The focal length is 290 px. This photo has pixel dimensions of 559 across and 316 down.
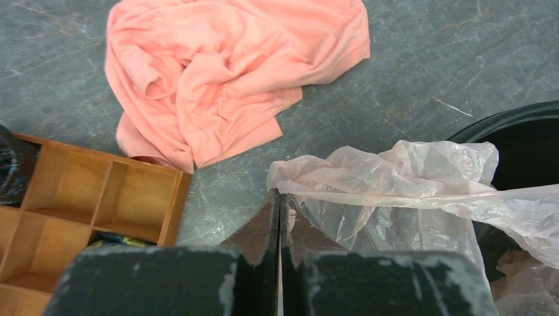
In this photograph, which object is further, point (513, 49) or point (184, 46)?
point (513, 49)

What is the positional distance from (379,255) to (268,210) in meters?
0.079

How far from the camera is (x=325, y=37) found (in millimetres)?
415

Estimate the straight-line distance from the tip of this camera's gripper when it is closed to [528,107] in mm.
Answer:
148

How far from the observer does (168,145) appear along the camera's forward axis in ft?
1.266

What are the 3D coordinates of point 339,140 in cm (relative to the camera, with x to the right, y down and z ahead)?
(8.1, -2.7, 41.9)

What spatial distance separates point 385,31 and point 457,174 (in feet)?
1.230

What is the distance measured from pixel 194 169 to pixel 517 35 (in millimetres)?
557

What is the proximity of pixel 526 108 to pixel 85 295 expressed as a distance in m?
0.208

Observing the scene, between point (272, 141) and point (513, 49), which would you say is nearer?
point (272, 141)

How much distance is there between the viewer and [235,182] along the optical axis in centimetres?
40.2

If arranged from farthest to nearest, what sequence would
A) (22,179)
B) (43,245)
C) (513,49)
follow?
1. (513,49)
2. (43,245)
3. (22,179)

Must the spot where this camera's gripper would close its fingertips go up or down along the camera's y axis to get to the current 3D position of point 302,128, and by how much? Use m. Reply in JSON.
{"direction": "up", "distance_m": 0.063}

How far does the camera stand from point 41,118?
1.298 feet

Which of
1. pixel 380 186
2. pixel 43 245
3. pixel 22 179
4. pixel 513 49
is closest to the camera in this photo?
pixel 380 186

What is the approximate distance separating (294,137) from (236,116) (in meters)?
0.089

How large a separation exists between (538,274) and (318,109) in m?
0.300

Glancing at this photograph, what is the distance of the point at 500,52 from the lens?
457mm

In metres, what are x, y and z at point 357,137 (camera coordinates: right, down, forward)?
(0.109, -0.031, 0.422)

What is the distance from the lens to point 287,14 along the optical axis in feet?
1.399

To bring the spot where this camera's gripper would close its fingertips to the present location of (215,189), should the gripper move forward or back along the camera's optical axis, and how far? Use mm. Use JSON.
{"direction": "forward", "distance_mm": 250}

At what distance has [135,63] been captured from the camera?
0.372 meters

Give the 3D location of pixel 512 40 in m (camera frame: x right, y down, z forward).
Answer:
(0.374, -0.194, 0.462)

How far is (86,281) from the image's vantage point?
0.031 metres

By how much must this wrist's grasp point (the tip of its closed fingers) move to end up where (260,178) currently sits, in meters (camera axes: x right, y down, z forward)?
(-0.032, 0.009, 0.256)

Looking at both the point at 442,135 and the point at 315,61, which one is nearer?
the point at 315,61

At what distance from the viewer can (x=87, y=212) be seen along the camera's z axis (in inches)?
14.97
